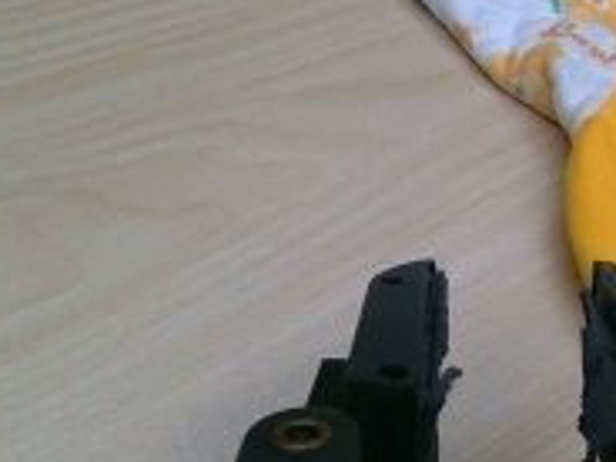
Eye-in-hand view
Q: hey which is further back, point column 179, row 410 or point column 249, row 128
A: point column 249, row 128
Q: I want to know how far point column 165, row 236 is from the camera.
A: approx. 15.6 cm
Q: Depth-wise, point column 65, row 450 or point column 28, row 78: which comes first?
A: point column 65, row 450
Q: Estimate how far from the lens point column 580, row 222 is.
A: approx. 15.0 cm
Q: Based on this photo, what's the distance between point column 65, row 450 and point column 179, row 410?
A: approx. 1.9 cm
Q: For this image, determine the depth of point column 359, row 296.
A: approx. 14.6 cm
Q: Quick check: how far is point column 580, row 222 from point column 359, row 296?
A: approx. 5.1 cm
